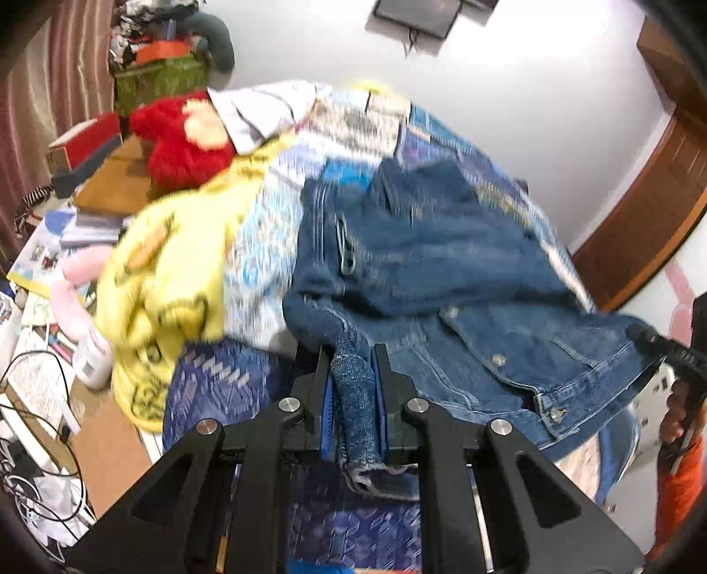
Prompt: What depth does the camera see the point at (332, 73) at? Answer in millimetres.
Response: 1179 mm

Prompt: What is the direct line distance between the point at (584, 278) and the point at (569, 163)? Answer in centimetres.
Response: 97.9 cm

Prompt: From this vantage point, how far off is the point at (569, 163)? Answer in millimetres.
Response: 1349 mm

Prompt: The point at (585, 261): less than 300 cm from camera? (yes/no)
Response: yes

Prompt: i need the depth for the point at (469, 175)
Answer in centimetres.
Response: 56.8 cm

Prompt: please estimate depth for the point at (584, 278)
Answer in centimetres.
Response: 168.9 cm

